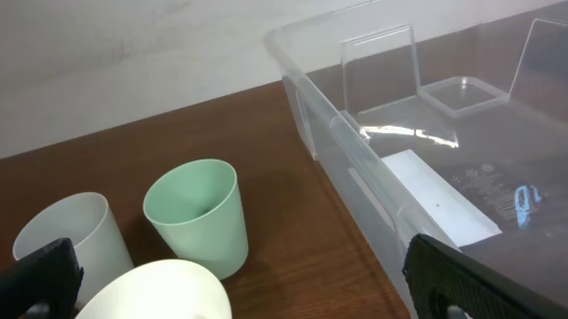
**A bar sliding in from the left side of the image would reach which one last, the green cup at pixel (192, 200) or the white cup at pixel (77, 218)?**
the green cup

**As seen from the camera, a string stretched from the green cup at pixel (192, 200) to the gripper would run in which direction, left or right?**
right

**Suppose the white cup at pixel (77, 218) were carried across to the other side of the gripper. Would the gripper then be to the left of it, as the camera sees it?**
yes

